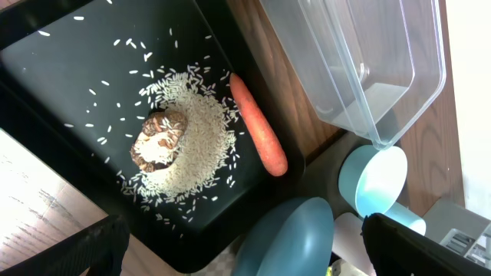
Q: Looking at the image, how far left or right of the fingertips is the black tray at (57,65)? In inches, please. Number only. Use signs: + is right.
A: -6.0
Q: Where does the black tray at (57,65) lie vertically with respect to the gripper's line of approach, according to the wrist camera? In inches, please. Number only. Positive means down.
A: -1.5
Q: What forward advance puts the fingertips level with the black tray at (57,65)? In inches, please. Number only.
A: 5.2
Q: gripper to the carrot at (268,146): go left or go right?
A: right
Q: How far should I advance the hand so its fingertips are level with the carrot at (268,146)? In inches, please. Number only.
A: 7.3
